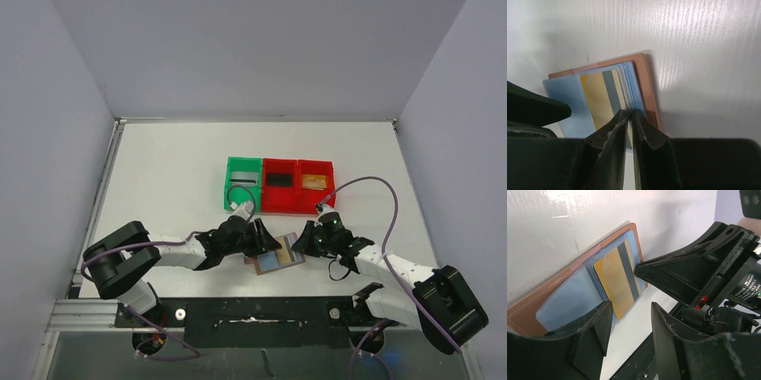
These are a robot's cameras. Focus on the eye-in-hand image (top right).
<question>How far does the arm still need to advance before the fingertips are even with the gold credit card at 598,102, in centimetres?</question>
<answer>2.0 cm</answer>
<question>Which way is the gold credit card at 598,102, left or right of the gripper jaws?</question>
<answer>left</answer>
